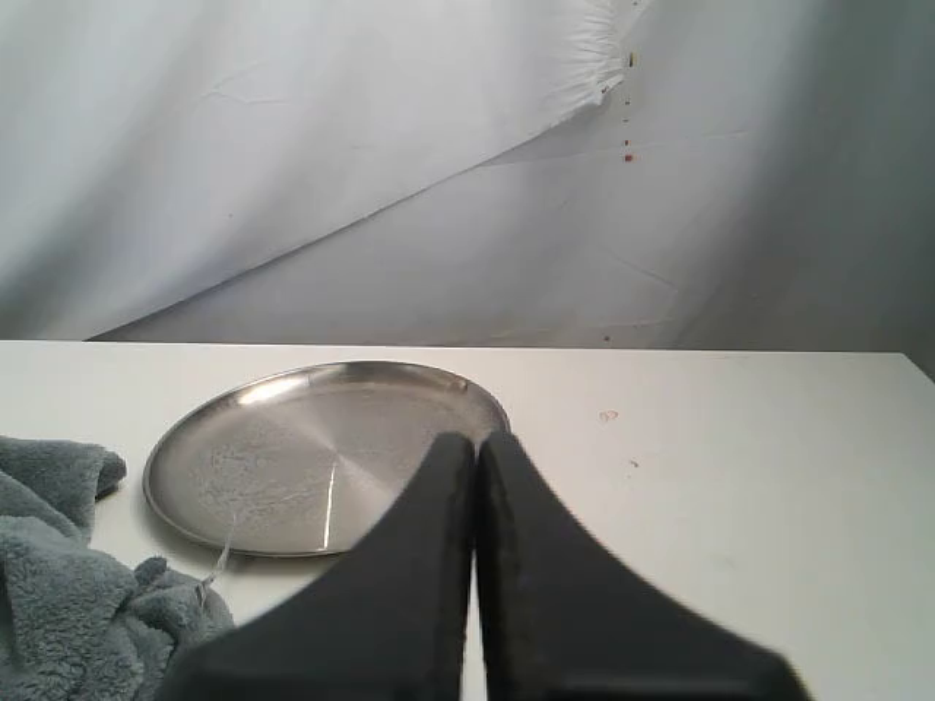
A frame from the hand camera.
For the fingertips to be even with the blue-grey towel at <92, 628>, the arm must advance 14.9 centimeters.
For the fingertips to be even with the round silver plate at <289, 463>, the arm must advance 35.6 centimeters.
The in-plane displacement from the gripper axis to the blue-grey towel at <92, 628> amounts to 16.1 centimeters left and 16.0 centimeters down.
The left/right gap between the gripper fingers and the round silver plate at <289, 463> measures 12.5 centimeters left.
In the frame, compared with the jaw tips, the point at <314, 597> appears lower.
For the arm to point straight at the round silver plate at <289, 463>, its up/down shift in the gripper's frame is 20.7 centimeters down.
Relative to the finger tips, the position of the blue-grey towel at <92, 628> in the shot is lower.
